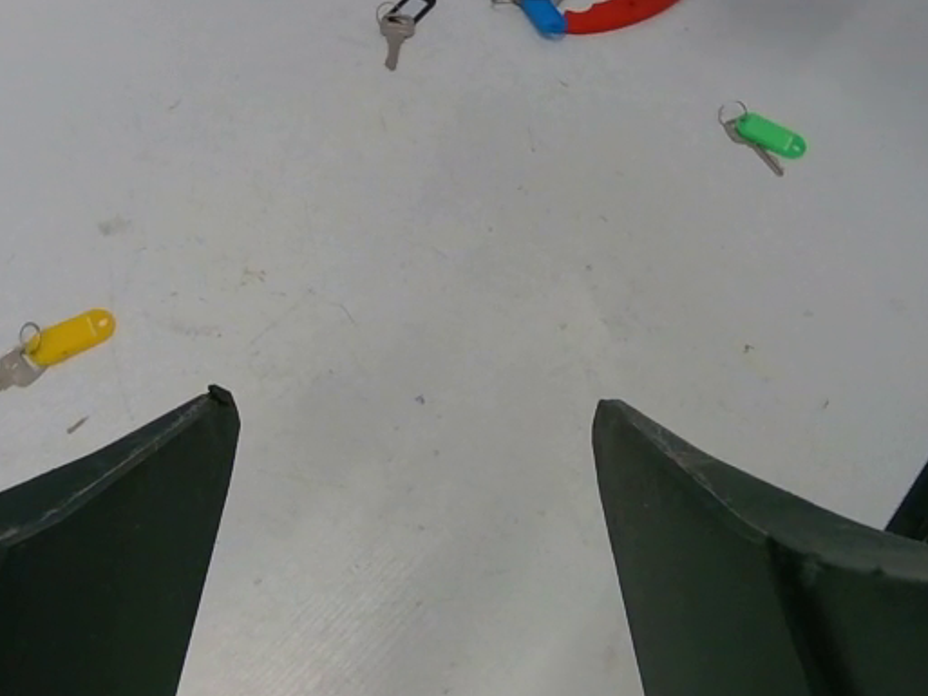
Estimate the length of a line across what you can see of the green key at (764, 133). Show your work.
Real size: about 5.0 cm
Endpoints: (736, 119), (804, 153)
Size in pixels = sqrt((804 - 736)^2 + (153 - 119)^2) = 76 px
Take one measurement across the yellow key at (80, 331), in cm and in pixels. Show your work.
Real size: about 4.9 cm
Endpoints: (30, 356), (113, 316)
Size in pixels = sqrt((113 - 30)^2 + (356 - 316)^2) = 92 px
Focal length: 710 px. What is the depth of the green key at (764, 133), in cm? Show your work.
Depth = focal length * real size / size in pixels = 710 * 5.0 / 76 = 46.7 cm
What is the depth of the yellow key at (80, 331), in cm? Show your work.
Depth = focal length * real size / size in pixels = 710 * 4.9 / 92 = 37.8 cm
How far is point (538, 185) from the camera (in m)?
0.457
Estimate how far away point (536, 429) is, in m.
0.382
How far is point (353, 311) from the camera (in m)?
0.414
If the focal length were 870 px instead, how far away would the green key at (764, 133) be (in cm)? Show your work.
Depth = focal length * real size / size in pixels = 870 * 5.0 / 76 = 57.2 cm
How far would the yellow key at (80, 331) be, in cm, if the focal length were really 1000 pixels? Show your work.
Depth = focal length * real size / size in pixels = 1000 * 4.9 / 92 = 53.3 cm
